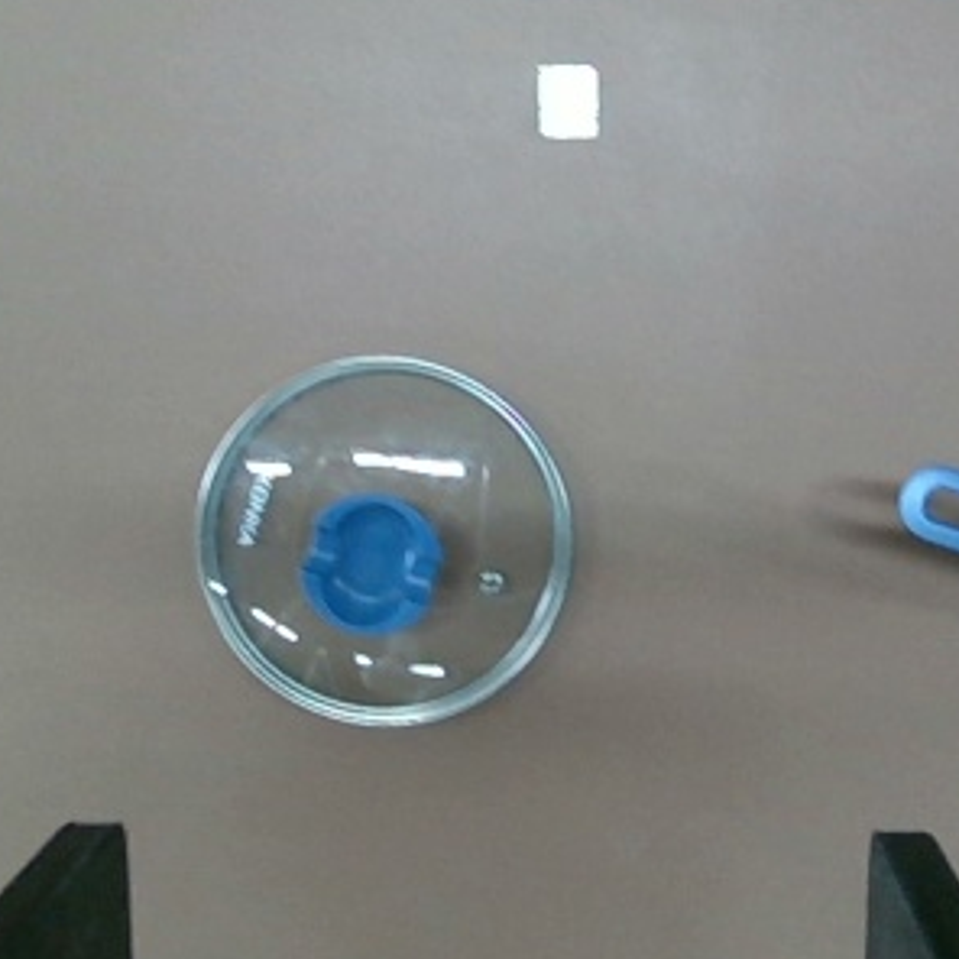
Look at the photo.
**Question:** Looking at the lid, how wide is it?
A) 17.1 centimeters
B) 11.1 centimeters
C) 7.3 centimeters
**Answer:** A

